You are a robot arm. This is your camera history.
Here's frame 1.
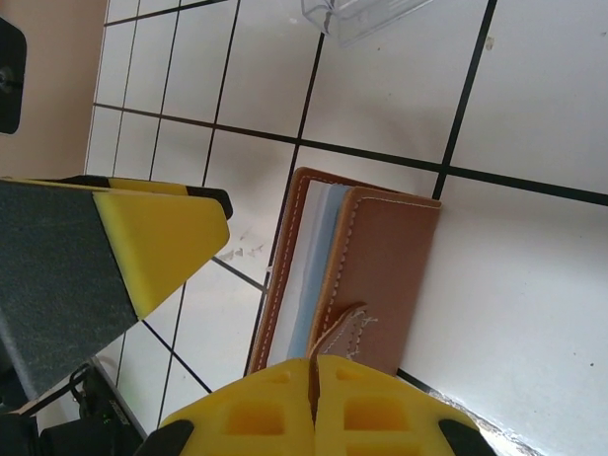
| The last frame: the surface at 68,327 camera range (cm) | 10.0 |
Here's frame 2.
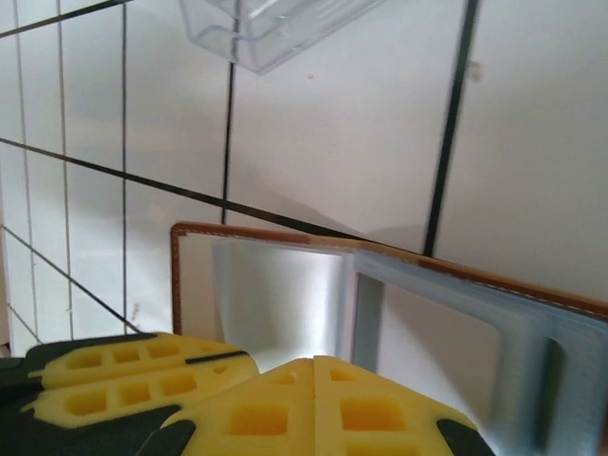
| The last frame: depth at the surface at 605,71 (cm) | 8.8 |
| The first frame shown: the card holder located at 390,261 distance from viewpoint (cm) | 15.1 |
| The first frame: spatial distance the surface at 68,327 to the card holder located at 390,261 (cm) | 10.8 |
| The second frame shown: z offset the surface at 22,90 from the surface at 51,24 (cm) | 6.1 |
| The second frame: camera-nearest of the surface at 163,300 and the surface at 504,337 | surface at 504,337 |
